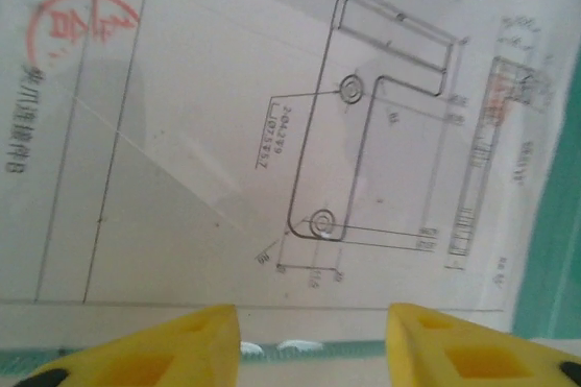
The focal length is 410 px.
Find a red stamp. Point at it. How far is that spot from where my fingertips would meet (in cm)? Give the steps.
Where the fingertips would meet: pixel (311, 324), depth ≈ 9.4 cm
Red stamp: pixel (78, 13), depth ≈ 8.7 cm
Ahead = object depth − fingertip depth = 8.7 − 9.4 = -0.7 cm
Right of the fingertips ≈ -5.0 cm
Down from the fingertips ≈ -6.9 cm
Distance = √(ahead² + right² + down²) = √((-0.7)² + (-5.0)² + (-6.9)²) = 8.5 cm
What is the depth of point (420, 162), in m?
0.139
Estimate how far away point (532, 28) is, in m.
0.156
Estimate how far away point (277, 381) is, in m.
0.126
